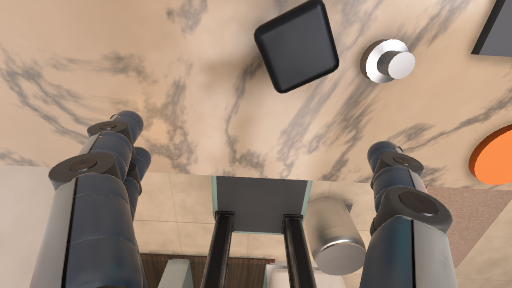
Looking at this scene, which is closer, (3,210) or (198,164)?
(198,164)

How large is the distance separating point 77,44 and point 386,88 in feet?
0.96

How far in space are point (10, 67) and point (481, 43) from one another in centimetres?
43.0

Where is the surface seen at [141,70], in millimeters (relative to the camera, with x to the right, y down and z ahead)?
(-109, -70, 203)

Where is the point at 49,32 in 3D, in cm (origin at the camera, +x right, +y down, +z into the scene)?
(-18.3, -9.9, 18.9)

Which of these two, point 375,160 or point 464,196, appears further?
point 464,196

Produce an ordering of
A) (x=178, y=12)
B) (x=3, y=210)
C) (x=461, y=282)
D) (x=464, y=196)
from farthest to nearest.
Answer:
(x=461, y=282) → (x=464, y=196) → (x=3, y=210) → (x=178, y=12)

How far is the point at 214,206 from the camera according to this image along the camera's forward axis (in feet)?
3.53

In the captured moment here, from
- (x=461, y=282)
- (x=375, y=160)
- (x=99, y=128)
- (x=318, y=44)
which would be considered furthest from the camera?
(x=461, y=282)

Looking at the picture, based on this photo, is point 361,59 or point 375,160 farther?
point 361,59

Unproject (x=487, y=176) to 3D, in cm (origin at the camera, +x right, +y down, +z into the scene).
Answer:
(26.7, 3.8, 24.7)

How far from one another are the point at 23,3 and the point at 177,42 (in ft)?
0.42

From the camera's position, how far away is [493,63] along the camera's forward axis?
0.20 metres

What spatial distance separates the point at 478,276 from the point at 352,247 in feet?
5.24

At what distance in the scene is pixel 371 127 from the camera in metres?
0.23

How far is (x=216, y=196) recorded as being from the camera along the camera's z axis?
1044mm

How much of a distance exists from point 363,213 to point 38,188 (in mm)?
1980

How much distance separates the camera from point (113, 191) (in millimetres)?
62

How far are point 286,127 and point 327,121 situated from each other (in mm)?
43

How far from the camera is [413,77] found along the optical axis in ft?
0.67

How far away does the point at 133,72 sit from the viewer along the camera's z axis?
0.671 ft

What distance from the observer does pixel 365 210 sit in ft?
4.67

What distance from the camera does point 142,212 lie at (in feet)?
4.77
